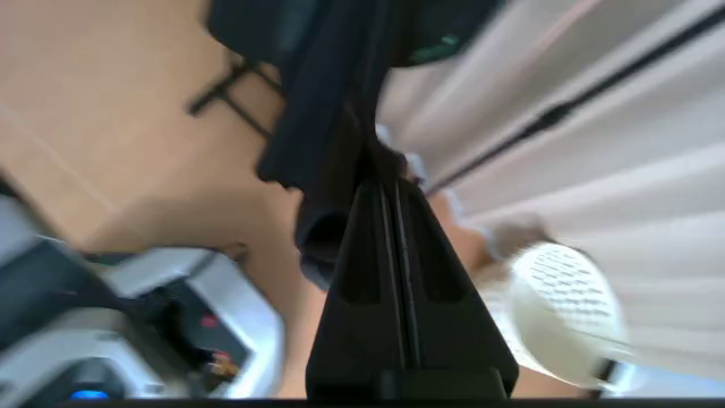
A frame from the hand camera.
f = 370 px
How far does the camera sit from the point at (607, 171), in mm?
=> It's about 866 mm away.
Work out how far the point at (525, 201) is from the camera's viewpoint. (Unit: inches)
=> It's 45.7 in away.
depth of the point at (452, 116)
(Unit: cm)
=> About 104.3 cm from the camera.
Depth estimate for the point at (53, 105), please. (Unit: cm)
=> 111.8 cm.
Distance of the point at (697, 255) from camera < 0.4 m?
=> Nope
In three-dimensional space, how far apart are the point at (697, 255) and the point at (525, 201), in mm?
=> approx 427 mm
